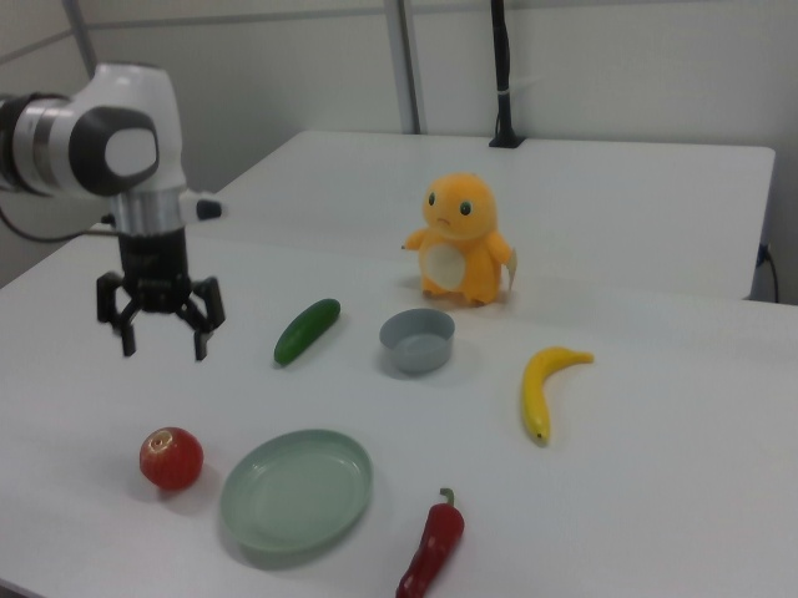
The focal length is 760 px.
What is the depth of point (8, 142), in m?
0.748
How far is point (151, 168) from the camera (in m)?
0.800
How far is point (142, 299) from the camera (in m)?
0.903
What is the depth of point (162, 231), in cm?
86.9
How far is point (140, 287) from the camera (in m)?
0.907
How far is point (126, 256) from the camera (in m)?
0.871
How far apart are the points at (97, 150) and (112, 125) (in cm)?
3.1
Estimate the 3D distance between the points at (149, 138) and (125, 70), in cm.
7.8
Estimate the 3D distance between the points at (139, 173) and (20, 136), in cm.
11.4
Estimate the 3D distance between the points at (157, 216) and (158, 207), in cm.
1.0
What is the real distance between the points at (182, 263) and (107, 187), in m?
0.159
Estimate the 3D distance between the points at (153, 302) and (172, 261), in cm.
6.6
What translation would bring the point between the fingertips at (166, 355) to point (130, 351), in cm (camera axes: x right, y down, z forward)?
-4.4, -0.5, -0.3
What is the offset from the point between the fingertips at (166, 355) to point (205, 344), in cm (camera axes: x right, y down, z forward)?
5.4, -1.5, -2.1
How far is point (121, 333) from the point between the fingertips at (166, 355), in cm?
6.1
